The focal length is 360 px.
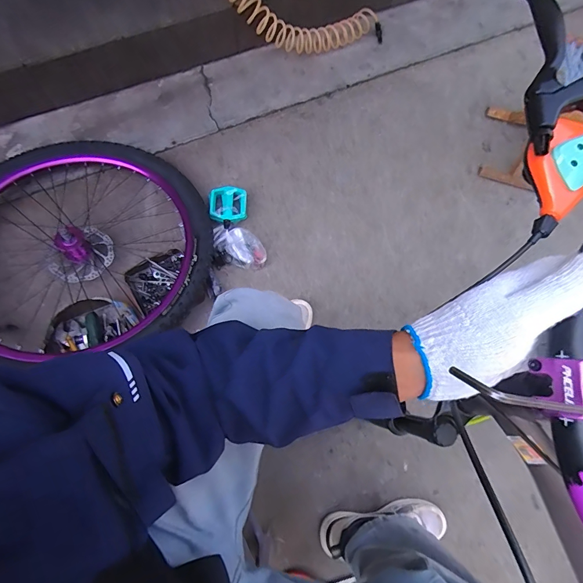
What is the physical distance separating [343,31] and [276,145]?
1.464 ft

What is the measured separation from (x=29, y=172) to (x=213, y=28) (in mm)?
658

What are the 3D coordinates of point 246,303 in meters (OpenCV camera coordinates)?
(-0.058, 0.015, 0.465)

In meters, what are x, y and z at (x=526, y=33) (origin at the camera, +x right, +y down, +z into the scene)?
(0.775, -0.852, 1.202)

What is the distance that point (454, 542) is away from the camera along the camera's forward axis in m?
0.863

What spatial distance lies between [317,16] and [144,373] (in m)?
1.217

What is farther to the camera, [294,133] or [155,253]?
[294,133]

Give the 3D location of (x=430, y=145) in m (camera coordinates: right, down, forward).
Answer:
(0.412, -0.435, 1.082)

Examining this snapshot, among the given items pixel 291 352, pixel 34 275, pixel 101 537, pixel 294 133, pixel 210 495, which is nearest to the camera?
pixel 101 537

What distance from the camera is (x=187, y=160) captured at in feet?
3.301

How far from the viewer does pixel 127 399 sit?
10.95 inches

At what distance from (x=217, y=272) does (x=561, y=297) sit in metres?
0.816

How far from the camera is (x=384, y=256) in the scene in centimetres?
100.6

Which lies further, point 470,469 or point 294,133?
point 294,133

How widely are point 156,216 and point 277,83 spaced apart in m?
0.564

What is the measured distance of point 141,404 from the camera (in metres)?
0.295

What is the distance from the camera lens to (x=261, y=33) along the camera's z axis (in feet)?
3.428

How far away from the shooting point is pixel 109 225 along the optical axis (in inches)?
35.75

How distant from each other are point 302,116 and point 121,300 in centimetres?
74.0

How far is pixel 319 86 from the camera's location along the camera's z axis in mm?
1104

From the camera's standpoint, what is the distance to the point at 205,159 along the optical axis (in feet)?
3.320

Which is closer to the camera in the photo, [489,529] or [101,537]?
[101,537]

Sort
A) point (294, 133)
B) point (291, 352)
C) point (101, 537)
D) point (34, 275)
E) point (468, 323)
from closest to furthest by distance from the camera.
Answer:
point (101, 537)
point (468, 323)
point (291, 352)
point (34, 275)
point (294, 133)
